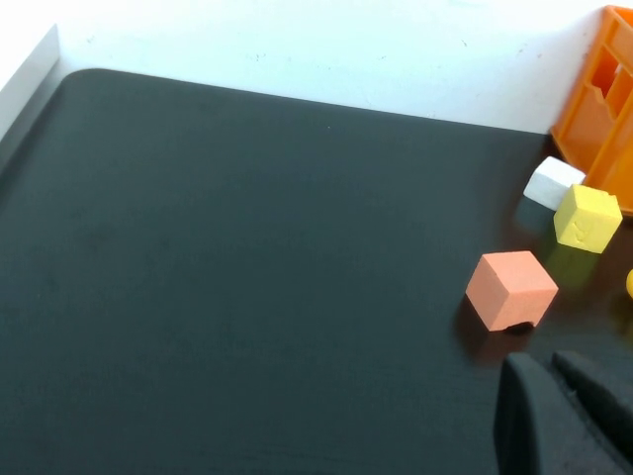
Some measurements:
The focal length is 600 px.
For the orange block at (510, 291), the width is 5.8 centimetres.
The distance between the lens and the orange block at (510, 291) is 38.5 centimetres.
